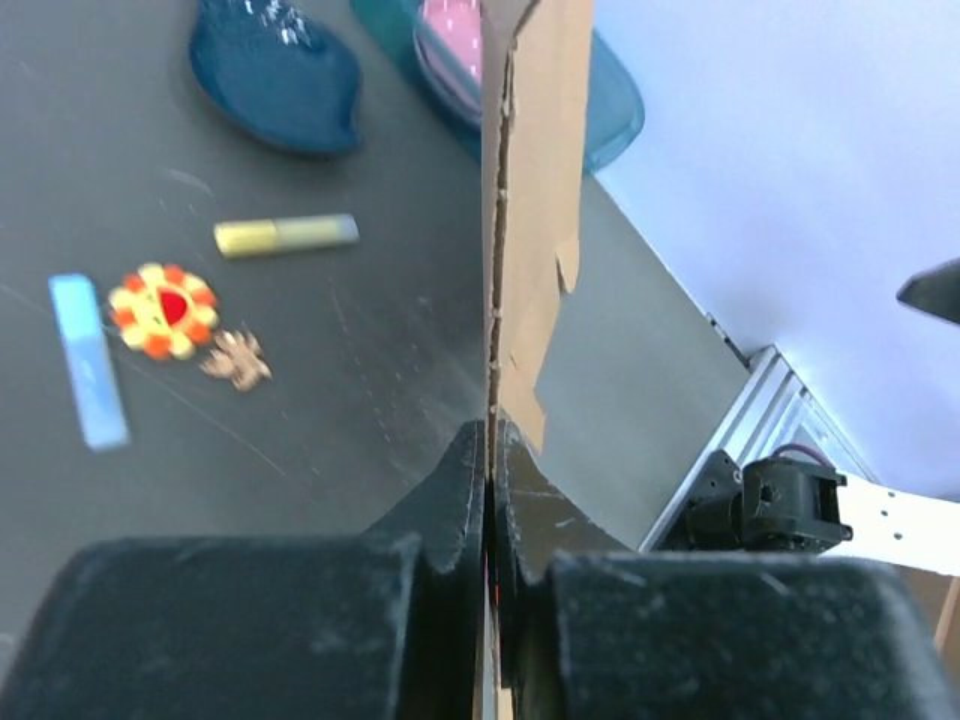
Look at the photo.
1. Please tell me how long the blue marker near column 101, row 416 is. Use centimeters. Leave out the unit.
12.2
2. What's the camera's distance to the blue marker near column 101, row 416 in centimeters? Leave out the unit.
37.7
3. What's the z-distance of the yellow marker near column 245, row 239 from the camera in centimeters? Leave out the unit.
46.8
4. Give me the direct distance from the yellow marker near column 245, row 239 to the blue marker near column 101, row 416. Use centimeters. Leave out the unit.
17.1
